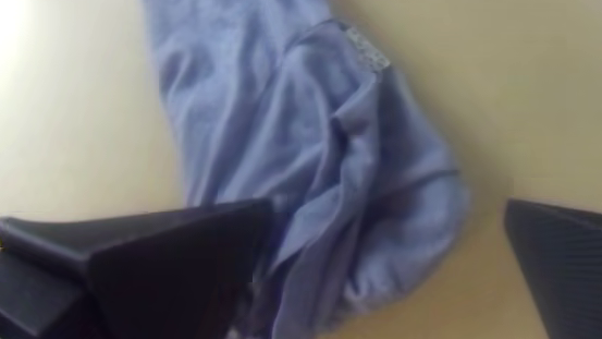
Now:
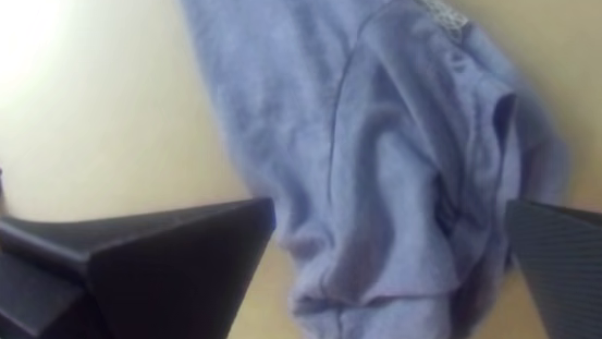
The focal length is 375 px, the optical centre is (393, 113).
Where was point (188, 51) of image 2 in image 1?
[147, 57]
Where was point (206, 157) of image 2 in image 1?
[155, 152]
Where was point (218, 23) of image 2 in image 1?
[174, 34]
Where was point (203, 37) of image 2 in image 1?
[160, 45]
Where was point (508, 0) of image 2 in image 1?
[433, 29]
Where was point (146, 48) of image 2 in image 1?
[111, 50]
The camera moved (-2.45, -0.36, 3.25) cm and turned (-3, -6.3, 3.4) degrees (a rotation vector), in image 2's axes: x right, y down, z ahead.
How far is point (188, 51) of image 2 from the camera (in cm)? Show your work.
Match in image 1: (147, 57)
Lens distortion: too large to triangulate
Estimated depth: about 23.3 cm
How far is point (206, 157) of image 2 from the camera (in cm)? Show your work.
Match in image 1: (155, 152)
Lens distortion: too large to triangulate
Estimated depth: about 22.4 cm
